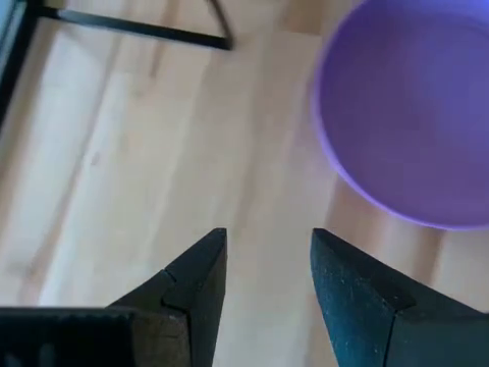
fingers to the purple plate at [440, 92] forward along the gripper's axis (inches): 7
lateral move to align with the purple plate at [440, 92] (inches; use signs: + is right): 6
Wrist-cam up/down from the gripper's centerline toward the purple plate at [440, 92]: up
